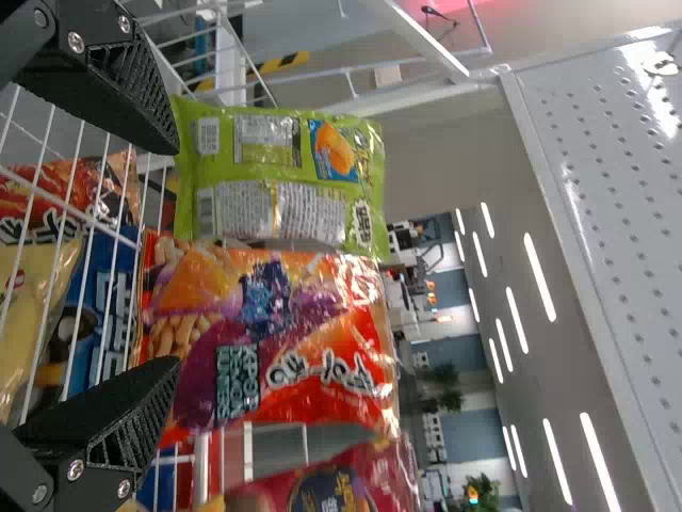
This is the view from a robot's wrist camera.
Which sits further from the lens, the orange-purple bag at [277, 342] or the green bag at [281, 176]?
green bag
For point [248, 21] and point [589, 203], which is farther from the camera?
point [248, 21]
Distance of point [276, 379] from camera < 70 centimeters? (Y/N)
Y
